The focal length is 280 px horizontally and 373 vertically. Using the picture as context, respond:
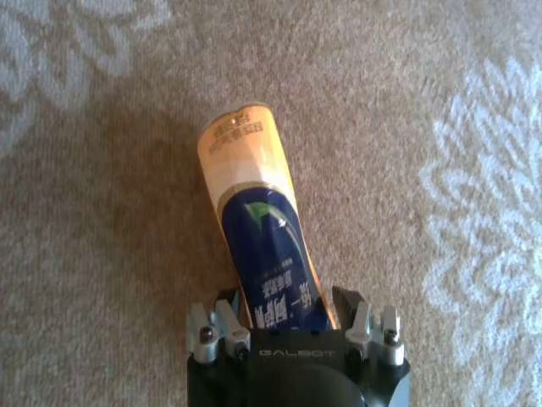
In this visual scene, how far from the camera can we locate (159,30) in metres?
0.228

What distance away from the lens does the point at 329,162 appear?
9.64 inches

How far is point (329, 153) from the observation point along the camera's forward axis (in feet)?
0.808

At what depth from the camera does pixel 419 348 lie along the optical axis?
0.230m

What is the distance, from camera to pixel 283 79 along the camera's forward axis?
9.86 inches

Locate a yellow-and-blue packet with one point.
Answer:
[263,255]
